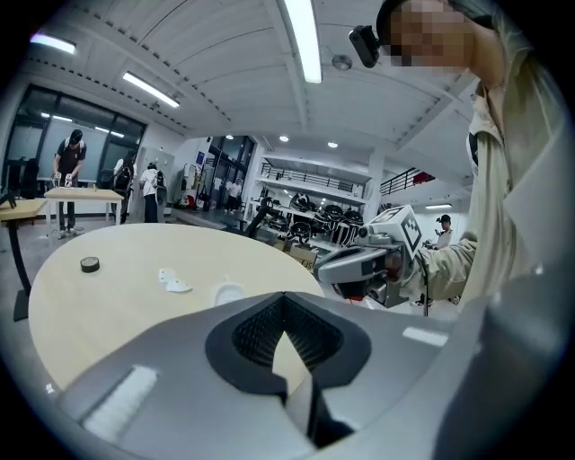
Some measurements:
(1) If I'm looking through this camera, how far away is the spot at pixel (296,236)?
(a) 216 cm
(b) 67 cm
(c) 120 cm
(d) 388 cm
Solution: (a)
(2) If I'm looking through this camera, how far away is the spot at pixel (270,204)?
(a) 199 cm
(b) 116 cm
Solution: (a)
(3) If I'm looking through this camera, how far away is the spot at pixel (302,276)?
(a) 122 cm
(b) 56 cm
(c) 25 cm
(d) 269 cm
Solution: (b)
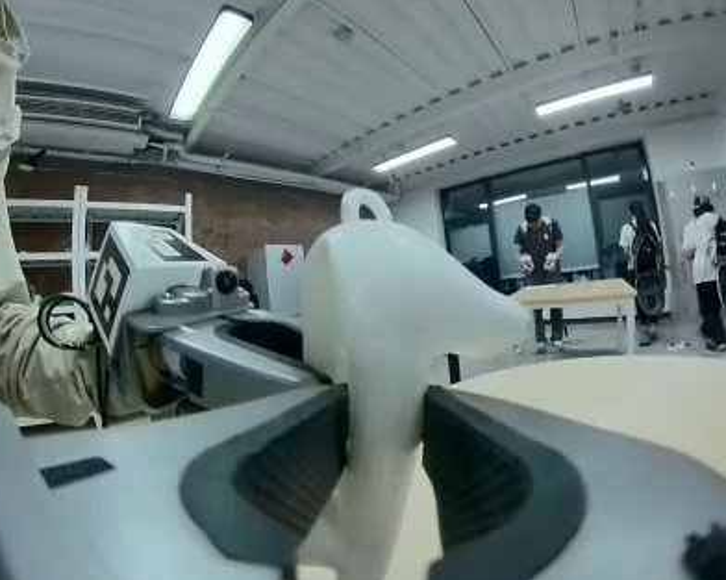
(4) If I'm looking through this camera, how far away is the spot at pixel (295,217)?
(a) 269 cm
(b) 394 cm
(c) 575 cm
(d) 184 cm
Solution: (b)
(5) If I'm looking through this camera, how far away is the spot at pixel (267,206)?
(a) 364 cm
(b) 511 cm
Solution: (a)
(6) If I'm looking through this camera, how far away is the spot at pixel (243,97)?
(a) 56 cm
(b) 111 cm
(c) 221 cm
(d) 442 cm
Solution: (c)
